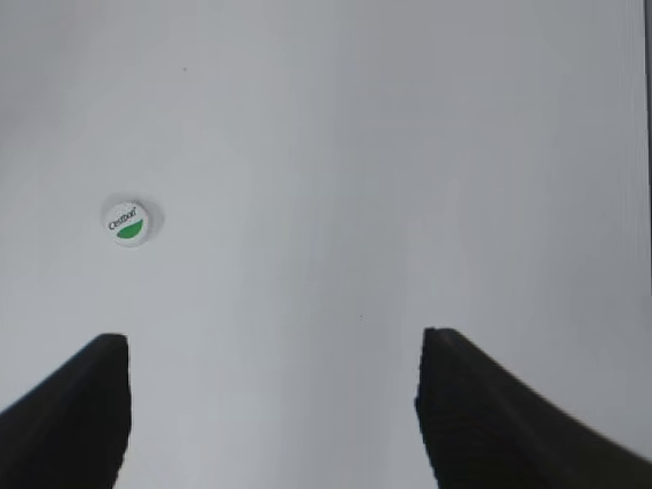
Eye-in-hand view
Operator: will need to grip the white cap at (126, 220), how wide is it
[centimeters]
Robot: From the image, the width of the white cap at (126, 220) is estimated at 3.0 centimeters.
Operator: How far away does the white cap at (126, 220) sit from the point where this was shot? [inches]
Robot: The depth of the white cap at (126, 220) is 15.4 inches.
